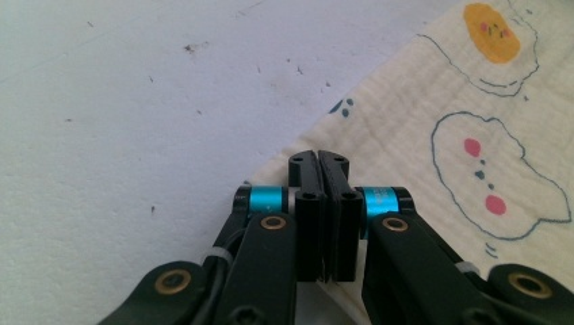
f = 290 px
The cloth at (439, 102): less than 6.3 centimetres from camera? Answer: No
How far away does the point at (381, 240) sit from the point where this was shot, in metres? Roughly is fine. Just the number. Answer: 0.07
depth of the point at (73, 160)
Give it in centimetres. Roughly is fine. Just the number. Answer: 12
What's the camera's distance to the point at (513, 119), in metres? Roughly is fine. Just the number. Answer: 0.14
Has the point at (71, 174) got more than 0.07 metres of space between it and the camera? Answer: Yes
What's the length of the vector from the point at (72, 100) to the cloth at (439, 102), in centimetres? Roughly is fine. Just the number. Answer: 17
